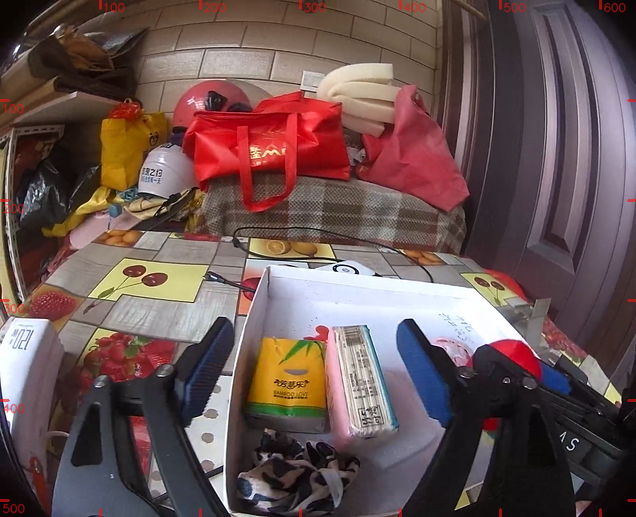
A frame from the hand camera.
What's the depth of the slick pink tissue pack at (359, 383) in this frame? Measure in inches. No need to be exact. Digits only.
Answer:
5
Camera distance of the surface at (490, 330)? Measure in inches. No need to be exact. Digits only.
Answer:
10
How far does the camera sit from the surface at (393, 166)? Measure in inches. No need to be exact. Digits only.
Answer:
22
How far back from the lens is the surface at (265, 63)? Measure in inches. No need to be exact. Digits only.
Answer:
25
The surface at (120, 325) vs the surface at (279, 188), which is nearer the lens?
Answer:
surface at (120, 325)
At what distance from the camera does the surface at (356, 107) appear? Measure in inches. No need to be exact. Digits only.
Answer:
22
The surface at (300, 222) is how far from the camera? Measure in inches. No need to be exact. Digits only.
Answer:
23
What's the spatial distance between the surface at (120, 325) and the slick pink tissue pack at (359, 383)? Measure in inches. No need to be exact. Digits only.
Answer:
9
